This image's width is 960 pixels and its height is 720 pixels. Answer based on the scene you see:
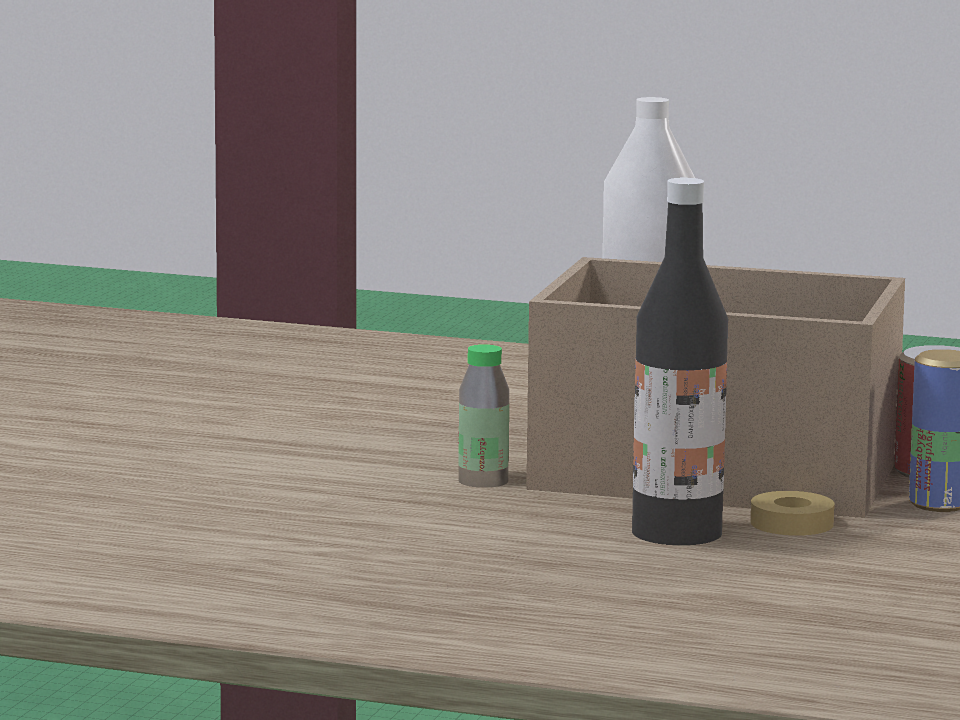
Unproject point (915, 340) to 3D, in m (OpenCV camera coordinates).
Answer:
(1.001, -0.045, 7.402)

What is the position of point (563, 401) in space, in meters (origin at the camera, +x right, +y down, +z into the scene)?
(0.073, 0.036, 2.812)

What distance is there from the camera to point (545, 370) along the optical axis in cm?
281.0

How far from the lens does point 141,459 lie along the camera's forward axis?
2924mm

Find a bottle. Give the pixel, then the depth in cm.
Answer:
[484,420], 283.0 cm

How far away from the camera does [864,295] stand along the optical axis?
291.4 centimetres

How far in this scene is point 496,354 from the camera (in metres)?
2.827

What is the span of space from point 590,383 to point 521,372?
1.520 feet

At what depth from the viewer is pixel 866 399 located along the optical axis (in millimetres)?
2739

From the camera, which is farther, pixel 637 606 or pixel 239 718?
pixel 239 718

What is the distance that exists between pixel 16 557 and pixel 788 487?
2.175ft

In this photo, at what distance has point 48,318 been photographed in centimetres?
347.8

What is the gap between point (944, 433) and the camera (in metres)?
2.763

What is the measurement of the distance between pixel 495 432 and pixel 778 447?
252 mm

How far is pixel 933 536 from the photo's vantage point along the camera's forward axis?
2712 mm

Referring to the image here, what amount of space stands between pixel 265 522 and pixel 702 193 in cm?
46.5

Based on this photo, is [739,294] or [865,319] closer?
[865,319]

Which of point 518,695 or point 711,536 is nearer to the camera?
point 518,695
